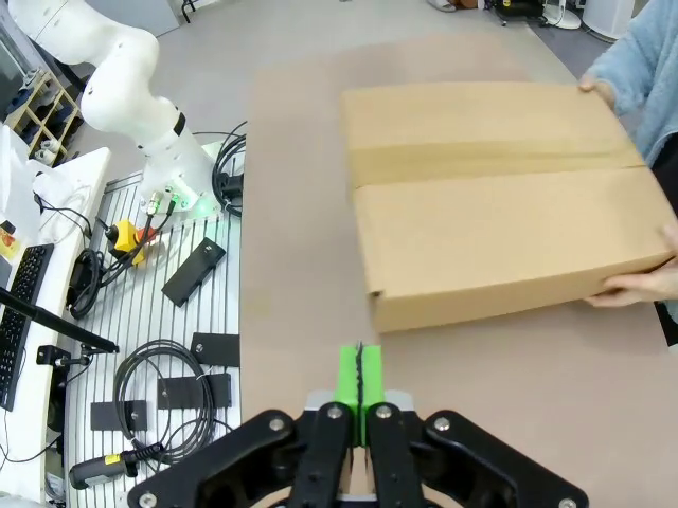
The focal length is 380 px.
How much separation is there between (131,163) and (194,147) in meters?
1.750

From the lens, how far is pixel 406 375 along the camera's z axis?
44.1cm

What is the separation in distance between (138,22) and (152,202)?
3504 millimetres

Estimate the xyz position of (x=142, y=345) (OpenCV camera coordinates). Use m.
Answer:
(-0.403, 0.170, 0.689)

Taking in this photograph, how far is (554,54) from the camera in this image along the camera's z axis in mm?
1973

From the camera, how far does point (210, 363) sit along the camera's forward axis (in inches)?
24.82

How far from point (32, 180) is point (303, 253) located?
83.4cm

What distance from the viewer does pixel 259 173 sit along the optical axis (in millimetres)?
638

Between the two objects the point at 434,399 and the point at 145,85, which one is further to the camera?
the point at 145,85

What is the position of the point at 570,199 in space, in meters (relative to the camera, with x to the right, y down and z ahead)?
(0.232, -0.064, 0.327)

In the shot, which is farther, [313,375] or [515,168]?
[313,375]

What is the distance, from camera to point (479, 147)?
361 millimetres

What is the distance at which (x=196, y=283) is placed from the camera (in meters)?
0.722

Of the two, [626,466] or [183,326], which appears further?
[183,326]

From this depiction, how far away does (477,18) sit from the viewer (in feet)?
7.437

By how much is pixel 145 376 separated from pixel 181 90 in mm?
2415

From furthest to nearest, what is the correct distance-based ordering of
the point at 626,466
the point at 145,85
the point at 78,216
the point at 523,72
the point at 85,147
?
the point at 85,147
the point at 78,216
the point at 523,72
the point at 145,85
the point at 626,466

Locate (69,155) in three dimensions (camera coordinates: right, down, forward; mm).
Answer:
(-2158, -861, 2385)

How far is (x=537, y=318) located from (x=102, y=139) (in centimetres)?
299.6

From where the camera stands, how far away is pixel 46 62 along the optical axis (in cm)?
315.2

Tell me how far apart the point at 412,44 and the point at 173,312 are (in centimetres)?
78.8

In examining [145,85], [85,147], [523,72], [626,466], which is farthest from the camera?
[85,147]

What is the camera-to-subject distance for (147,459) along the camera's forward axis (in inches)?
22.05
